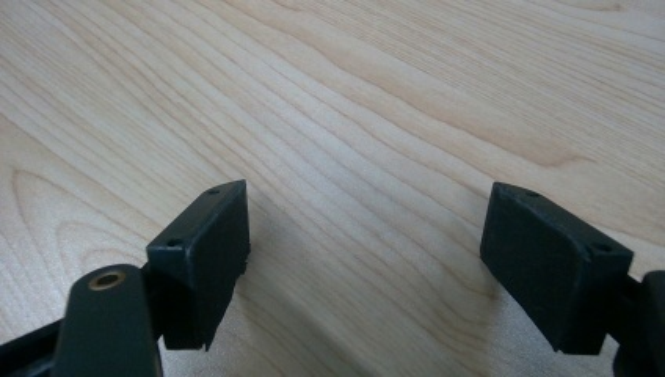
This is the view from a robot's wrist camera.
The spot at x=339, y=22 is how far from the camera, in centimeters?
The camera is separated from the spot at x=339, y=22 by 16 centimeters.
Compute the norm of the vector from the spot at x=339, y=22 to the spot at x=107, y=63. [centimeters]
The estimated distance from the spot at x=107, y=63 to the spot at x=339, y=22 is 10 centimeters.
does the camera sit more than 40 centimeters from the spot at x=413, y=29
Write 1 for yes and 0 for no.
0
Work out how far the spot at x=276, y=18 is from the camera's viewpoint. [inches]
The z-distance from the camera to the spot at x=276, y=18 is 6 inches.
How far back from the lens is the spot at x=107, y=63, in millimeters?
In camera coordinates, the spot at x=107, y=63 has a depth of 148 millimeters.
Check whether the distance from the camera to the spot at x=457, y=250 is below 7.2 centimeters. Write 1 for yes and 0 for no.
0
